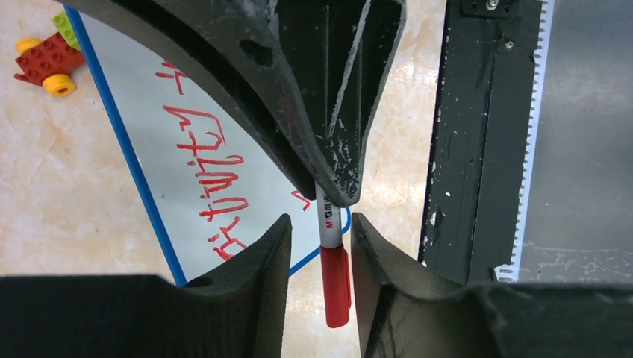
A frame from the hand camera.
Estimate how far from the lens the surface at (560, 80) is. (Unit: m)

0.401

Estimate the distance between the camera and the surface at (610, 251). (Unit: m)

0.416

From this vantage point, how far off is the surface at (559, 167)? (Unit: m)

0.407

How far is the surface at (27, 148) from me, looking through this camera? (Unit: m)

0.379

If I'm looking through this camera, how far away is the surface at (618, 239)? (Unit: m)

0.416

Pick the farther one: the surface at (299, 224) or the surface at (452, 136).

surface at (452, 136)

